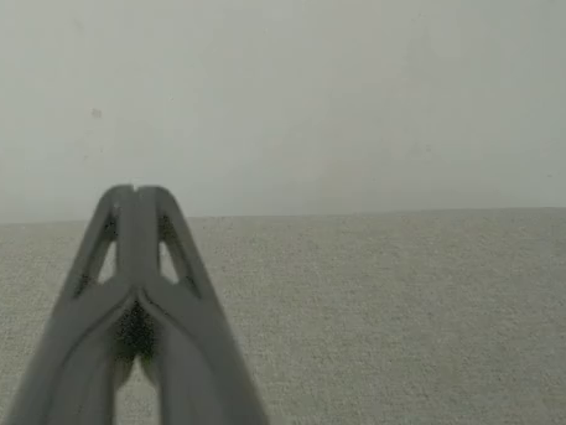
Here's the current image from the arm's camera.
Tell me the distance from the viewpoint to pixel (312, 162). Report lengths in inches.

26.1 in

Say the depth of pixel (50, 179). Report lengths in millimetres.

616 mm

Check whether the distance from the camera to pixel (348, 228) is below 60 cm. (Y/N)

Y

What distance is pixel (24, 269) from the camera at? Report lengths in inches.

15.4 in

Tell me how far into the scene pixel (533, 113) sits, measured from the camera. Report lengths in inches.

27.0 in

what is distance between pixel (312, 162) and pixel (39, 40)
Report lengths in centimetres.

30.8 cm

